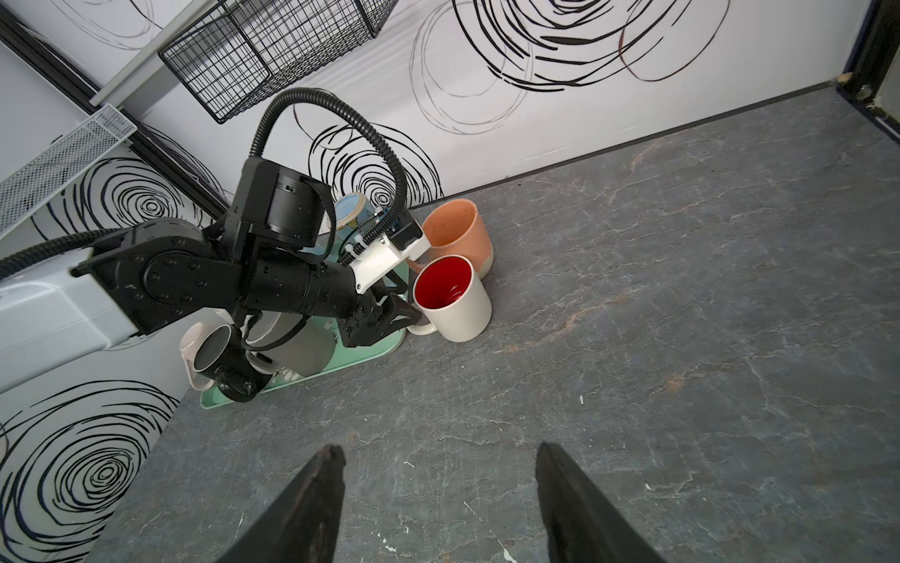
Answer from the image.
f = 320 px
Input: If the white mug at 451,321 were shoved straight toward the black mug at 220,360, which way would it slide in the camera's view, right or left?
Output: left
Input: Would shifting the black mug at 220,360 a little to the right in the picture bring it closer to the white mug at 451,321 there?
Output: yes
